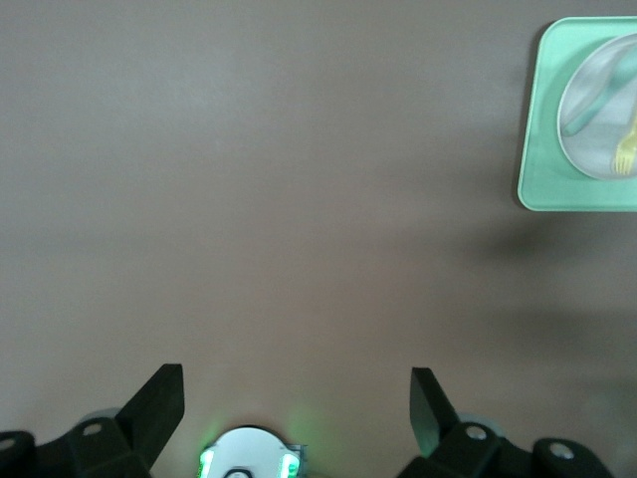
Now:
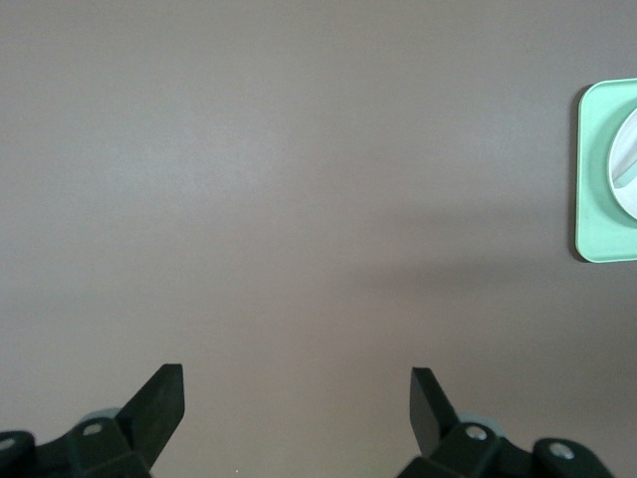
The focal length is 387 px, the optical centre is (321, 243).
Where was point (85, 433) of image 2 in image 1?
on the gripper
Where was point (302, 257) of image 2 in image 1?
[244, 181]
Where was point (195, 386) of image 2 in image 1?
[139, 299]
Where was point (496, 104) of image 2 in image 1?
[453, 34]
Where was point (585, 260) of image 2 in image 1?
[525, 207]
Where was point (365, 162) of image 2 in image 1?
[312, 87]
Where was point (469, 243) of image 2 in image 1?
[411, 180]
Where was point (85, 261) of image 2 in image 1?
[27, 168]
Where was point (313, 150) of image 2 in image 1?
[259, 70]
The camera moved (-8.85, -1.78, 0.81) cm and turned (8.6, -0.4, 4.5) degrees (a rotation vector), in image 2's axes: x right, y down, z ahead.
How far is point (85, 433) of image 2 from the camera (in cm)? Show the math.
Same point in image 1: it moves with the camera, so can't triangulate
Depth by eye ≈ 10.2 cm
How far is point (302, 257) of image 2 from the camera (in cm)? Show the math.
Same point in image 1: (244, 181)
Lens distortion: small
With the camera's turn undone = (244, 181) rotated by (-8.6, 0.4, -4.5) degrees = (245, 246)
Parallax in x = 245 − 302 = -57 px
Pixels from centre = 245 − 321 = -76 px
Depth = (focal length × move right − pixels from centre × move ahead) / parallax = (387 × (-8.85) − (-76) × 0.81) / (-57) = (-3424.95 − (-61.56)) / (-57) = -3363.39 / (-57) = 59.0 cm
